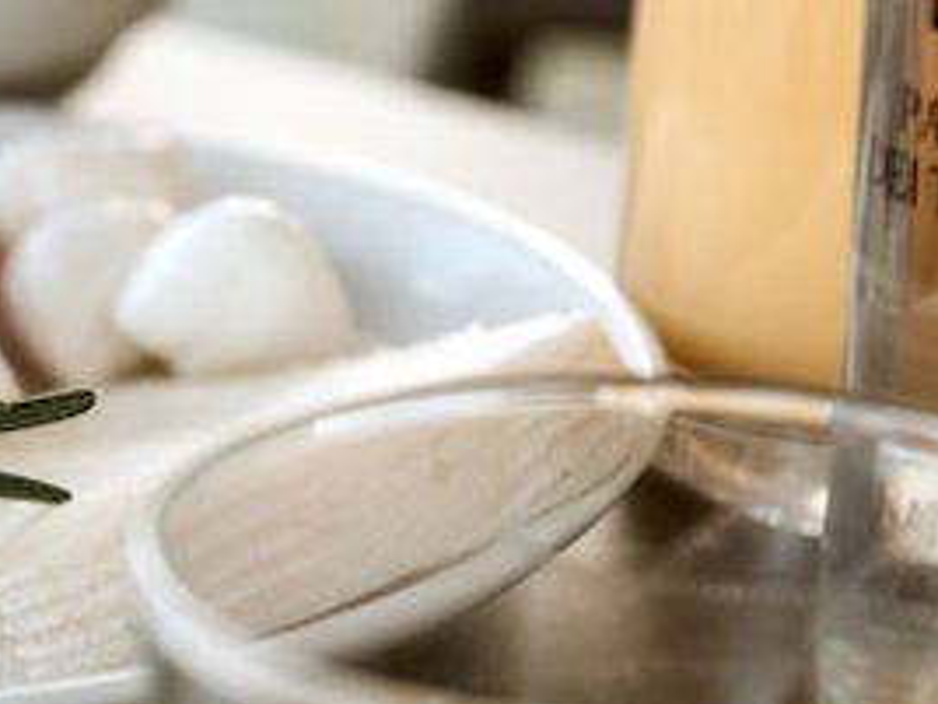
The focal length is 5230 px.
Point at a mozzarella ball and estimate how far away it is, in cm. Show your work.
Position in the image: (236, 292)
Edge pixels: (120, 288), (348, 299)
Span in pixels = sqrt((348 - 120)^2 + (299 - 288)^2) = 228 px
True span ≈ 2.9 cm
Depth = focal length * true span / span in pixels = 5230 * 2.9 / 228 = 66.5 cm
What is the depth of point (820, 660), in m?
0.511
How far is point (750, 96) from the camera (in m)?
0.634
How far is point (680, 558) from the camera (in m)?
0.517
